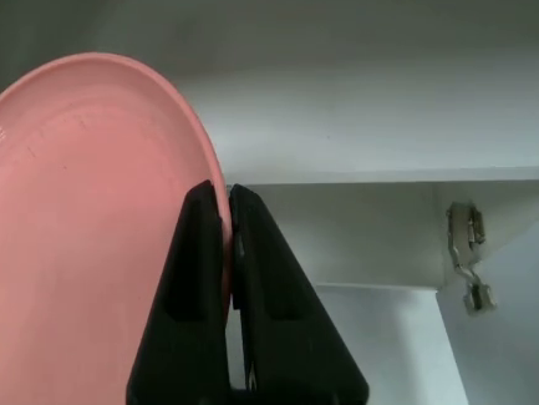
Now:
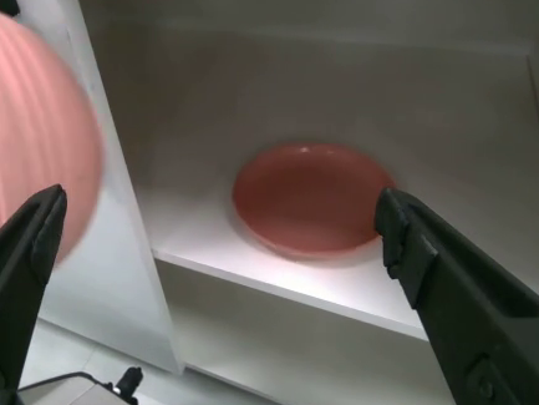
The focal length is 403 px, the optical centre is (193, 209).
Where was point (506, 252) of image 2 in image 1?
[466, 31]
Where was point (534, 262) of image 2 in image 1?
[507, 31]
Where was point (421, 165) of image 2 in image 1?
out of view
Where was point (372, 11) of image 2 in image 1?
out of view
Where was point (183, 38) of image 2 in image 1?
out of view
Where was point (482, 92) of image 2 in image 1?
out of view
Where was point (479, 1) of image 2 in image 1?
out of view
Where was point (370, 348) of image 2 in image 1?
[338, 199]
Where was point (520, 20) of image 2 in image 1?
out of view
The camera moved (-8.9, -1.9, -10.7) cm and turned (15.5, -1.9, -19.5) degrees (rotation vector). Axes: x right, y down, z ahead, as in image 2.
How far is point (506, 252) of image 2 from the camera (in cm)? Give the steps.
Same point in image 1: (466, 31)
Lens distortion: too large to triangulate
Estimated depth ≈ 37.0 cm
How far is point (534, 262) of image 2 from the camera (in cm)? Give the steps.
Same point in image 1: (507, 31)
Lens distortion: too large to triangulate
Estimated depth ≈ 36.0 cm
